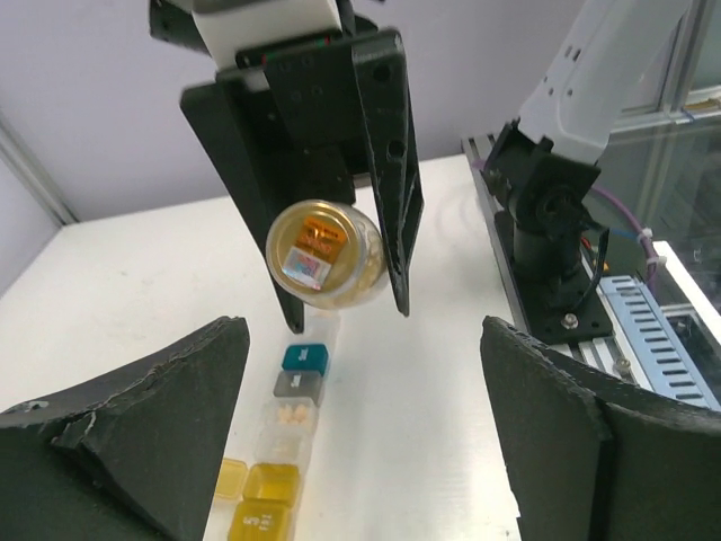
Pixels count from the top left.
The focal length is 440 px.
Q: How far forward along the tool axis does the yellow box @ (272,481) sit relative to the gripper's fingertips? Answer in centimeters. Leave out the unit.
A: 0.9
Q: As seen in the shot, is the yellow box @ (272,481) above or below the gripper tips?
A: below
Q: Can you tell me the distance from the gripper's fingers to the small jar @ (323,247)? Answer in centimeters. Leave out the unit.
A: 4.2
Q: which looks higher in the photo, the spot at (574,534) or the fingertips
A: the fingertips
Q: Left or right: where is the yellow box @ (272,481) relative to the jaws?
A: left
